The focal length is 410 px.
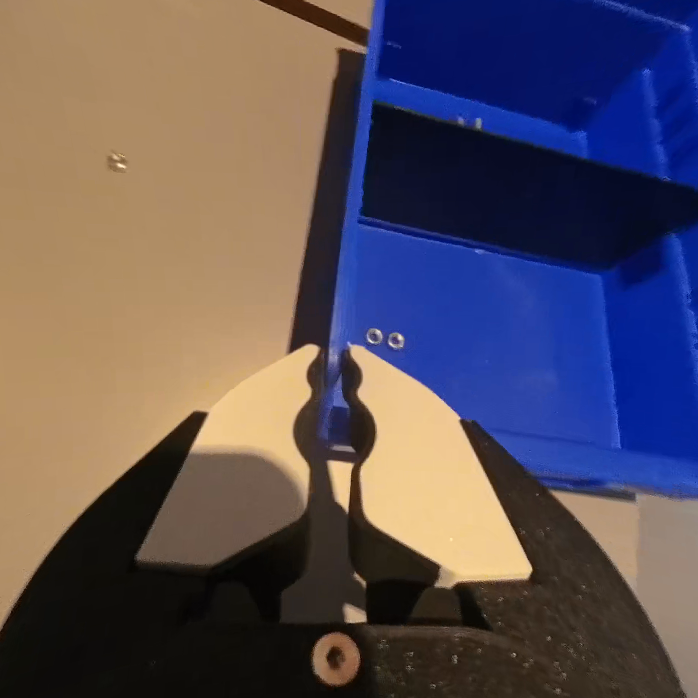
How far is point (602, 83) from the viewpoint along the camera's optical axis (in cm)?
31.5

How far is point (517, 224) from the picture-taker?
0.863 ft

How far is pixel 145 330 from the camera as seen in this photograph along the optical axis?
21.6cm

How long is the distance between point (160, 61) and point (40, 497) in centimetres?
28.0

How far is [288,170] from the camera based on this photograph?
0.274 m

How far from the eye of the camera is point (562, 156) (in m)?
0.214

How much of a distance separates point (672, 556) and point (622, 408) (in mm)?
89

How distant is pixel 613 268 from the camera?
0.953 feet

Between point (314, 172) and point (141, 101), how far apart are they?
118 millimetres

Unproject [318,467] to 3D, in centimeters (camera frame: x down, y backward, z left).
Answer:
(6.5, -21.2, 1.7)

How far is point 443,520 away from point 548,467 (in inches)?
4.93

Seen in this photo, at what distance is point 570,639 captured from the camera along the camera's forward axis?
5.3 centimetres

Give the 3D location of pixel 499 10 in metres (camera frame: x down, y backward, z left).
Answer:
(-0.214, -0.278, -0.094)

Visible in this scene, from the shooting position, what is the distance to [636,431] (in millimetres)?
248

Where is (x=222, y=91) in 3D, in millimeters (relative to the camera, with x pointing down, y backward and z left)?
(-172, -283, 87)

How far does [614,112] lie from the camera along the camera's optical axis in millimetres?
318
